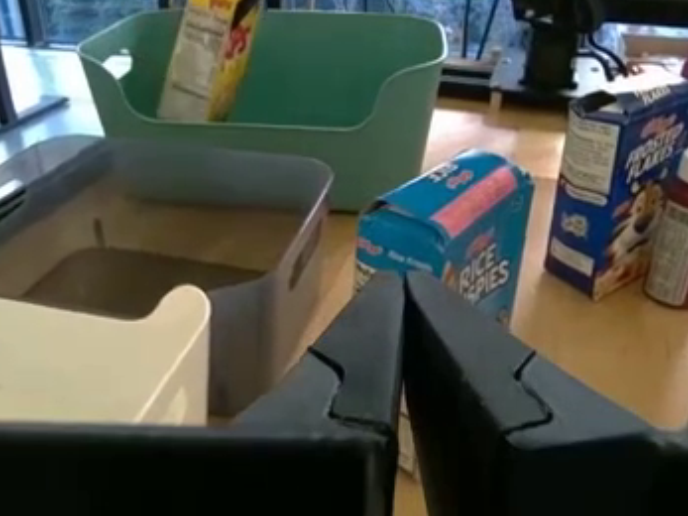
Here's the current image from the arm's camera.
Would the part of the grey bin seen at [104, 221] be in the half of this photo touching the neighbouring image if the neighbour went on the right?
no
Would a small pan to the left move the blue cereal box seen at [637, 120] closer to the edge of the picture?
yes
